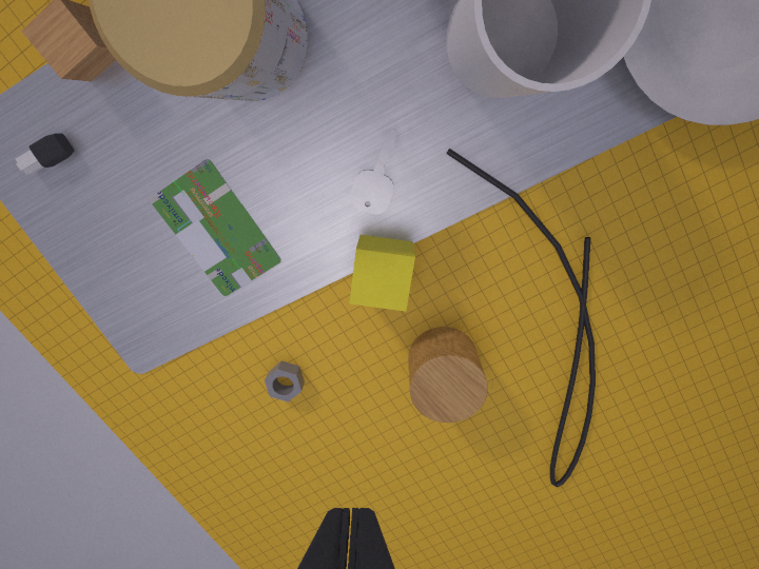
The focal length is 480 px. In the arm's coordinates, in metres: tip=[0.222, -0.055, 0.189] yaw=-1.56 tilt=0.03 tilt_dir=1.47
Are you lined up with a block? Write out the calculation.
Block: at (382, 273)
Going straight down, the gripper lands at: (377, 276)
Offset right in the picture ~ 0.004 m
Offset up in the picture ~ 0.002 m
Picture right, in the arm's axes = (cos(yaw), sin(yaw)) = (cos(-1.56), sin(-1.56)) = (0.011, -1.000)
Picture up, in the arm's axes = (-sin(yaw), cos(yaw)) = (1.000, 0.011)
Move = offset right * picture right + offset up * picture up = 0.004 * (0.011, -1.000) + 0.002 * (1.000, 0.011) = (0.002, -0.004) m
Target = tip + move = (0.222, -0.055) + (0.002, -0.004) = (0.224, -0.059) m
Length of the move = sqrt(0.002**2 + (-0.004)**2) = 0.004 m
Lined up (within 0.02 m)? 0.004 < 0.02, so yes
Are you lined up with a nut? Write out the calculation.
Nut: at (281, 389)
Going straight down, the gripper lands at: (377, 276)
Offset right in the picture ~ -0.079 m
Offset up in the picture ~ -0.104 m
Picture right, in the arm's axes = (cos(yaw), sin(yaw)) = (cos(-1.56), sin(-1.56)) = (0.011, -1.000)
Picture up, in the arm's axes = (-sin(yaw), cos(yaw)) = (1.000, 0.011)
Move = offset right * picture right + offset up * picture up = -0.079 * (0.011, -1.000) + (-0.104) * (1.000, 0.011) = (-0.105, 0.078) m
Target = tip + move = (0.222, -0.055) + (-0.105, 0.078) = (0.117, 0.023) m
Length of the move = sqrt((-0.105)**2 + 0.078**2) = 0.131 m
Lined up (within 0.02 m)? 0.131 >= 0.02, so no
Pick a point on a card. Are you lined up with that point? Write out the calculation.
Card: at (215, 228)
Going straight down, the gripper lands at: (377, 276)
Offset right in the picture ~ -0.115 m
Offset up in the picture ~ 0.025 m
Picture right, in the arm's axes = (cos(yaw), sin(yaw)) = (cos(-1.56), sin(-1.56)) = (0.011, -1.000)
Picture up, in the arm's axes = (-sin(yaw), cos(yaw)) = (1.000, 0.011)
Move = offset right * picture right + offset up * picture up = -0.115 * (0.011, -1.000) + 0.025 * (1.000, 0.011) = (0.024, 0.115) m
Target = tip + move = (0.222, -0.055) + (0.024, 0.115) = (0.246, 0.060) m
Length of the move = sqrt(0.024**2 + 0.115**2) = 0.117 m
Lined up (within 0.02 m)? 0.117 >= 0.02, so no
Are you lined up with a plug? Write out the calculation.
Plug: at (45, 153)
Going straight down, the gripper lands at: (377, 276)
Offset right in the picture ~ -0.216 m
Offset up in the picture ~ 0.079 m
Picture right, in the arm's axes = (cos(yaw), sin(yaw)) = (cos(-1.56), sin(-1.56)) = (0.011, -1.000)
Picture up, in the arm's axes = (-sin(yaw), cos(yaw)) = (1.000, 0.011)
Move = offset right * picture right + offset up * picture up = -0.216 * (0.011, -1.000) + 0.079 * (1.000, 0.011) = (0.077, 0.217) m
Target = tip + move = (0.222, -0.055) + (0.077, 0.217) = (0.299, 0.162) m
Length of the move = sqrt(0.077**2 + 0.217**2) = 0.230 m
Lined up (within 0.02 m)? 0.230 >= 0.02, so no
